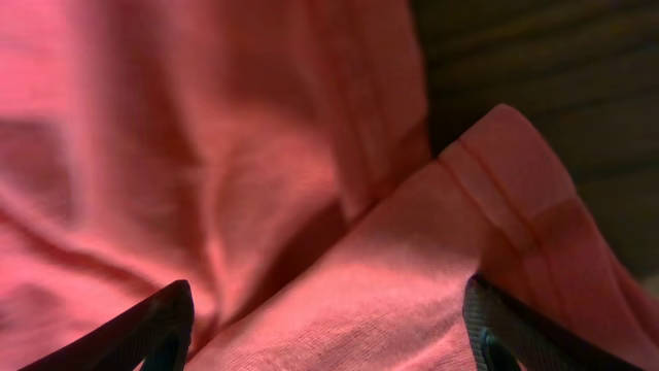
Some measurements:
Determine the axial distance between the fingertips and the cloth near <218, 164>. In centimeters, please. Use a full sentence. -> For the fingertips to be even with the cloth near <218, 164>, the arm must advance 2.5 centimeters.
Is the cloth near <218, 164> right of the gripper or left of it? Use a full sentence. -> Compared with the jaws, the cloth near <218, 164> is off to the left.
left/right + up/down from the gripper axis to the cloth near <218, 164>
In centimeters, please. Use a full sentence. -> To line the gripper up with the cloth near <218, 164> in its own frame, it should move 3.3 centimeters to the left and 3.4 centimeters up.
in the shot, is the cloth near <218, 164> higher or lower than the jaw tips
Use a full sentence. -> The cloth near <218, 164> is higher in the shot.
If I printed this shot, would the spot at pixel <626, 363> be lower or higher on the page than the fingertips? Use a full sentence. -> The spot at pixel <626, 363> is lower in the shot.
